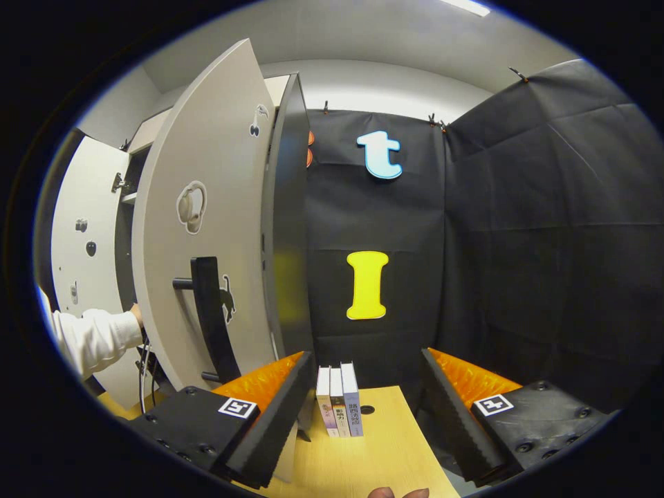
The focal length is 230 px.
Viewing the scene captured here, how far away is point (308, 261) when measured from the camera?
89.6 cm

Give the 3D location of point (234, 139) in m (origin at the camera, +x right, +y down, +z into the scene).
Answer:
(-0.133, -0.161, 0.238)

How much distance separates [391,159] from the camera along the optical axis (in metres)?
0.917

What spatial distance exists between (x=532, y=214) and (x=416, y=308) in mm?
651

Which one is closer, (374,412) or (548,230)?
(548,230)

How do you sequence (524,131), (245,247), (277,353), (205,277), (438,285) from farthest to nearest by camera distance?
(438,285)
(524,131)
(277,353)
(245,247)
(205,277)

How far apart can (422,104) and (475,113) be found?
0.447 metres

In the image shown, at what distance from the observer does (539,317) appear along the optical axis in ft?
1.296

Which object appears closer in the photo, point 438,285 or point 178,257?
point 178,257

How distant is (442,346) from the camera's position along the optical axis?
0.827m

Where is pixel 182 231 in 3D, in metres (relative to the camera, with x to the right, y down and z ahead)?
(-0.129, -0.018, 0.159)

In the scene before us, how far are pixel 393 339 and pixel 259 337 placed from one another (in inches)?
30.08

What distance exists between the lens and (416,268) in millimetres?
900

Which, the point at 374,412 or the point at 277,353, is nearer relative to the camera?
the point at 277,353

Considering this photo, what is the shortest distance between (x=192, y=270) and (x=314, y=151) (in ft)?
3.038

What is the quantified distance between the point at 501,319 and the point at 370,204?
2.370ft

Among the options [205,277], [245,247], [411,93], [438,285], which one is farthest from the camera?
[411,93]

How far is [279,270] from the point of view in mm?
393

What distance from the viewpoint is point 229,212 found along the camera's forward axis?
0.250 metres

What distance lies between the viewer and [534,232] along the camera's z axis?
0.454 m

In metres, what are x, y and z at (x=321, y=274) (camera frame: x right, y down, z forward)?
(-0.045, 0.116, 0.897)

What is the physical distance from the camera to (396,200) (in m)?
0.909

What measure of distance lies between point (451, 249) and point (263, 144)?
0.843 metres
